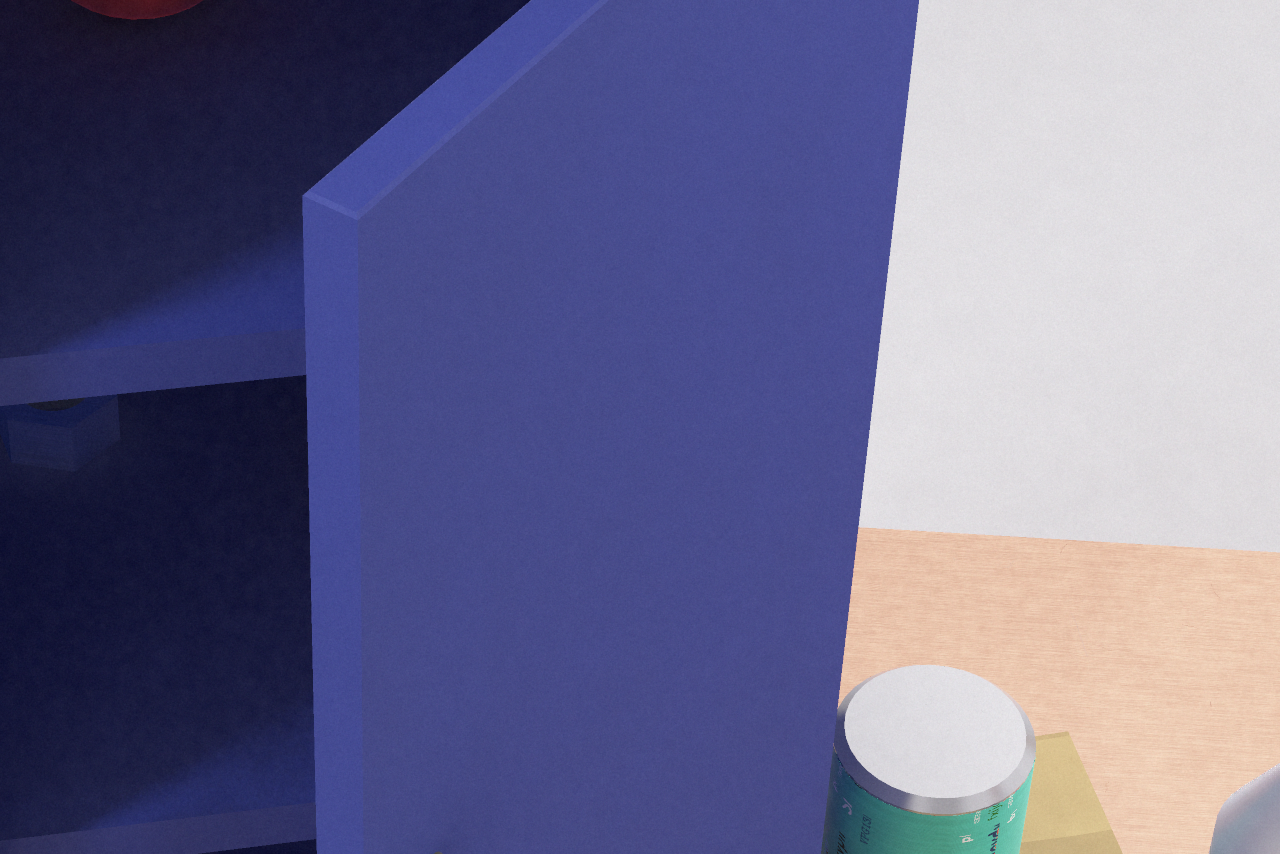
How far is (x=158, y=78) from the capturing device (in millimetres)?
1113

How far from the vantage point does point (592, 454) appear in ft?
3.00

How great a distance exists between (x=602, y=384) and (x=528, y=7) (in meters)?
0.12

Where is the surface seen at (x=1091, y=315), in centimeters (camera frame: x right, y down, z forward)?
(33.8, -8.4, 277.5)

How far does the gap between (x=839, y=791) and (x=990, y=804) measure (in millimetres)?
57

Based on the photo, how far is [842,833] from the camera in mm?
1347

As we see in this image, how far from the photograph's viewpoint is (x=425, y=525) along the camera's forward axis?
0.84 meters

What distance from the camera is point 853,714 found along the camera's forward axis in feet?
4.41

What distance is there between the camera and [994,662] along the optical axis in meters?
1.52

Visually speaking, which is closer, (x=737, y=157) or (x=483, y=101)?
(x=483, y=101)

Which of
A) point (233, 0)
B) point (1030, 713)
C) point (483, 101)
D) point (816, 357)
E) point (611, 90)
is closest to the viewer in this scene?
point (483, 101)

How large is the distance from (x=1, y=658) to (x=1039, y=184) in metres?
1.79

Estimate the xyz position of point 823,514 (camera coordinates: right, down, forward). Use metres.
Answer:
(0.054, 0.026, 1.080)

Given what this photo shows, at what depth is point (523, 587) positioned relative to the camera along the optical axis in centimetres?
90.9

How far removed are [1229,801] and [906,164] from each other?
1641mm

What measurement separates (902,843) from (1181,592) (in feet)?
0.91

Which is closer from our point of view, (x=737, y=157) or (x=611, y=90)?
(x=611, y=90)

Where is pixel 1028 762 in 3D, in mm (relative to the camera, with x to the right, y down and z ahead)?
(140, 121, 1332)

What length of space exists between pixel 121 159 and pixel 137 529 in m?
0.20

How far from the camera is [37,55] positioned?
3.670 ft

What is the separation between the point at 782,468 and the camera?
103.5 cm

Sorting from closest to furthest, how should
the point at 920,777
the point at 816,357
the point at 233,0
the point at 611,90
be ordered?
the point at 611,90 < the point at 816,357 < the point at 233,0 < the point at 920,777
